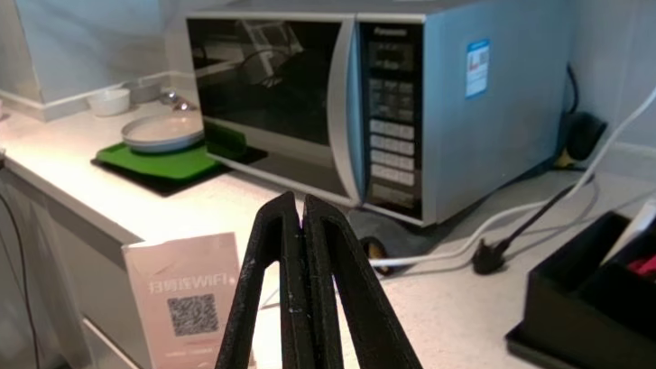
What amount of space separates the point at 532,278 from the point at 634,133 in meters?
0.478

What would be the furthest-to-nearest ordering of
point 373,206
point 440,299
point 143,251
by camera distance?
1. point 373,206
2. point 440,299
3. point 143,251

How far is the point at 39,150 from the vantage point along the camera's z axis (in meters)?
1.286

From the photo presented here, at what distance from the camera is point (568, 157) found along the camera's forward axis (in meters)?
0.951

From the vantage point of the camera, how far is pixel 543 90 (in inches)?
34.32

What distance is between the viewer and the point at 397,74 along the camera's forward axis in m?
0.709

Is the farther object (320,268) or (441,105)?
(441,105)

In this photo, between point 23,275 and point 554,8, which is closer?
point 554,8

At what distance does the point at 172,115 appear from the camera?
123.6 cm

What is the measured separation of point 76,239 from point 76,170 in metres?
0.152

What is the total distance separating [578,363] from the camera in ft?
1.761

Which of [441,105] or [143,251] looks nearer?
[143,251]

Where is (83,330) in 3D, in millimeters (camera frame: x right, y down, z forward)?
(-622, 370, 1400)

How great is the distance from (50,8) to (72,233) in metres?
0.613

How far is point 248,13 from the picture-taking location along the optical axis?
33.29 inches

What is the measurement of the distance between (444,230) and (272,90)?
31.3cm

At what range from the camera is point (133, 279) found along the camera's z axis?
20.13 inches

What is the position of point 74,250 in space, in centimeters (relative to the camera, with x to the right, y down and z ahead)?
(-56.1, 14.3, 123.1)

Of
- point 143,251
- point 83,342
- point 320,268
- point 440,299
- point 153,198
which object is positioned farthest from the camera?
point 83,342

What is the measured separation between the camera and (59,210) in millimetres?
1204

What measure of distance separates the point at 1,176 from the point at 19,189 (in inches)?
4.73

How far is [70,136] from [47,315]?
1.968 feet

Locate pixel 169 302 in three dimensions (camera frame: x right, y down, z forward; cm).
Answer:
(-14.8, 11.0, 52.7)
